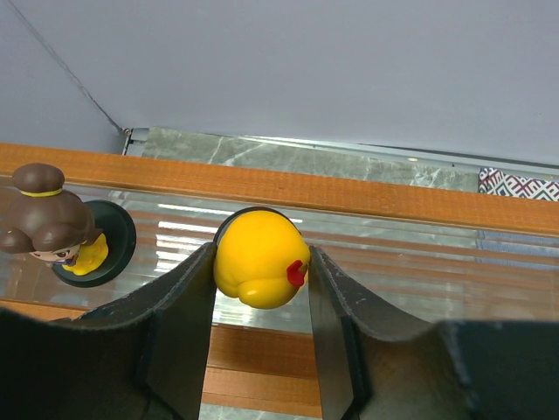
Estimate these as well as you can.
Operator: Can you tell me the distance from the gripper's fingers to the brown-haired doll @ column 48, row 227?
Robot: about 3.4 inches
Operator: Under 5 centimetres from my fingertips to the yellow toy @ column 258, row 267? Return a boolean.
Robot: true
